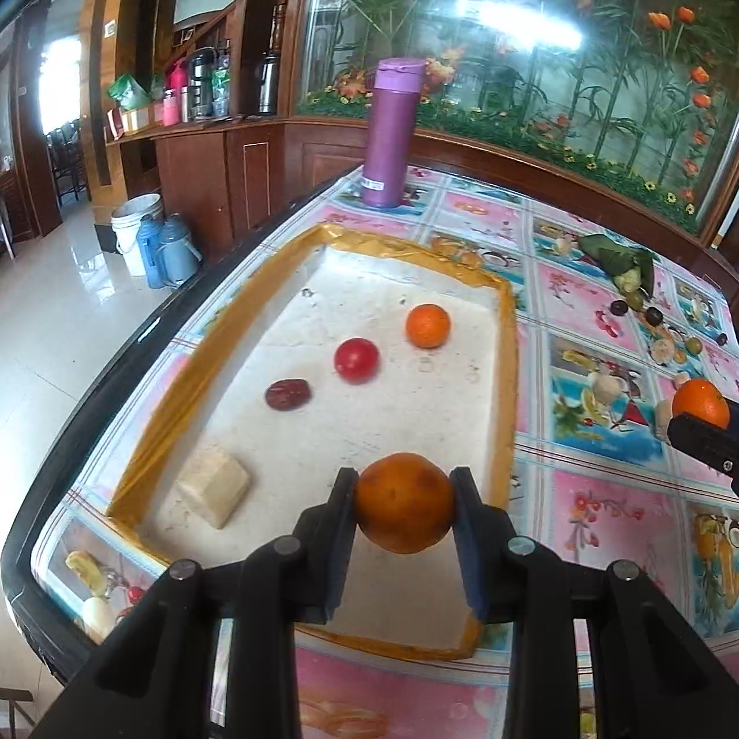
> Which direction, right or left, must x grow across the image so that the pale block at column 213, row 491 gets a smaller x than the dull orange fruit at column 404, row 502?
right
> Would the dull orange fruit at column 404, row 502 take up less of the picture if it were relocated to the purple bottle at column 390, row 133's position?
yes
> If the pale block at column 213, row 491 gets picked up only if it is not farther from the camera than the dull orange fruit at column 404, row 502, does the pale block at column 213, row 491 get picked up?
no
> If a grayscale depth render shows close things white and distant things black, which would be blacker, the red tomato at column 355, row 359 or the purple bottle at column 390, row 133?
the purple bottle
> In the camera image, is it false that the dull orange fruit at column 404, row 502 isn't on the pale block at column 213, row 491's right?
yes
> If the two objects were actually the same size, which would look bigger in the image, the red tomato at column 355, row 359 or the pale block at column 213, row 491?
the pale block
